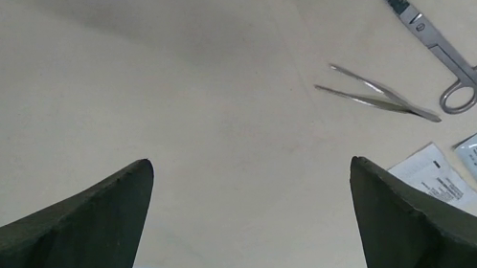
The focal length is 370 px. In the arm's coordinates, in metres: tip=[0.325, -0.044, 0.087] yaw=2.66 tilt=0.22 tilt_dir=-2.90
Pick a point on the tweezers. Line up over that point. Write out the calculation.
Tweezers: pixel (397, 103)
Spot straight below the gripper: (234, 64)
Error right in the image ≈ 0.105 m
Error up in the image ≈ -0.042 m
Image right, in the arm's axes = (cos(yaw), sin(yaw)) = (cos(2.66), sin(2.66)) = (-0.886, 0.463)
Image up, in the arm's axes = (-sin(yaw), cos(yaw)) = (-0.463, -0.886)
Move = error right × image right + error up × image up = 0.105 × (-0.886, 0.463) + (-0.042) × (-0.463, -0.886) = (-0.074, 0.086) m
Goal = tip + move = (0.325, -0.044) + (-0.074, 0.086) = (0.251, 0.042) m
Length of the move = √((-0.074)² + 0.086²) = 0.113 m
Lined up before moving (within 0.02 m)? 0.113 ≥ 0.02, so no
